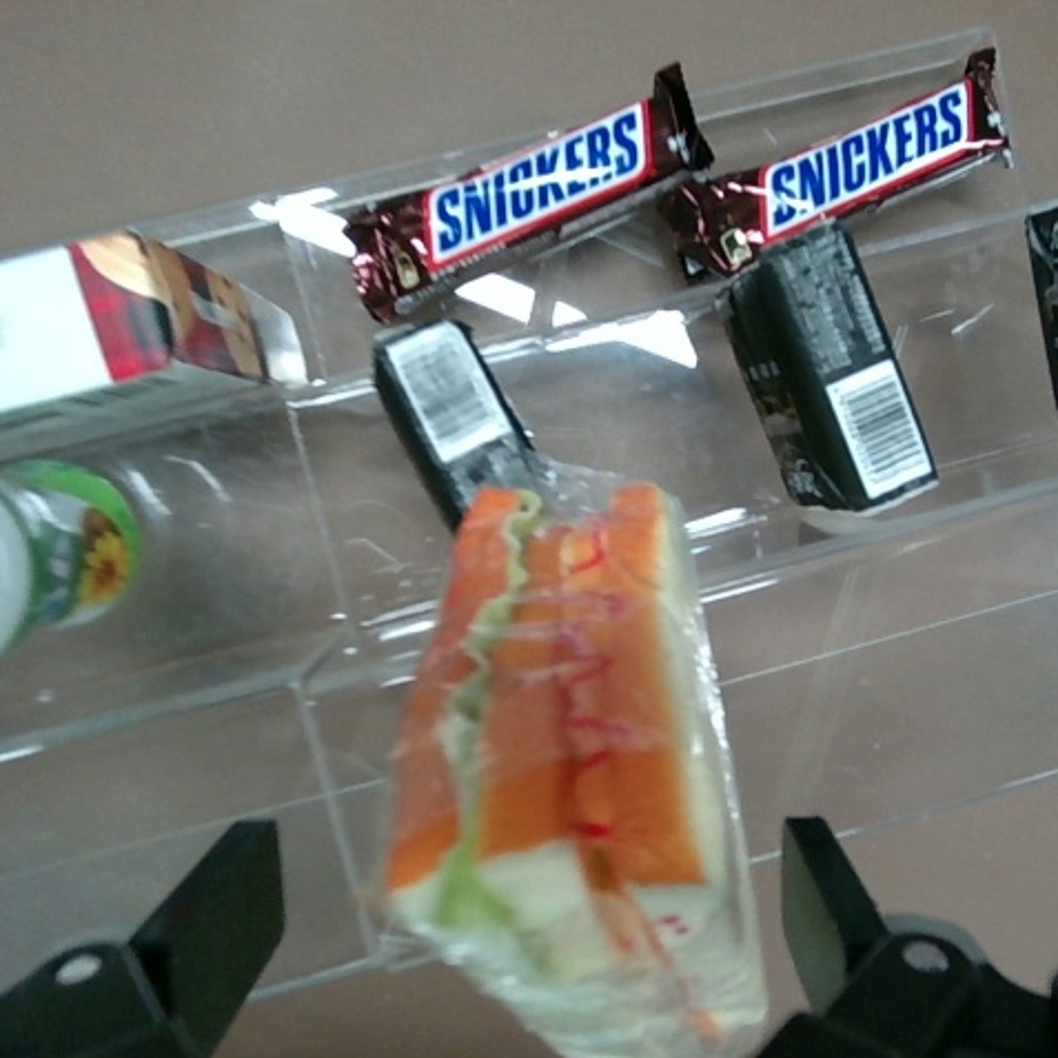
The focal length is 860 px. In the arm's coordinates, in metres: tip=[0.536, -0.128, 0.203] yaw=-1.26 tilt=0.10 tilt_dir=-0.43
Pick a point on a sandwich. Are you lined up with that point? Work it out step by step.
Sandwich: pixel (573, 755)
Spot straight below the gripper: (539, 827)
Gap right in the image ≈ 0.005 m
Gap up in the image ≈ 0.023 m
Image right, in the arm's axes = (cos(yaw), sin(yaw)) = (cos(-1.26), sin(-1.26)) = (0.306, -0.952)
Image up, in the arm's axes = (-sin(yaw), cos(yaw)) = (0.952, 0.306)
Move = gap right × image right + gap up × image up = 0.005 × (0.306, -0.952) + 0.023 × (0.952, 0.306) = (0.023, 0.002) m
New position = tip + move = (0.536, -0.128) + (0.023, 0.002) = (0.559, -0.126) m
Distance to move = √(0.023² + 0.002²) = 0.023 m
Lined up (within 0.02 m)? 0.023 ≥ 0.02, so no
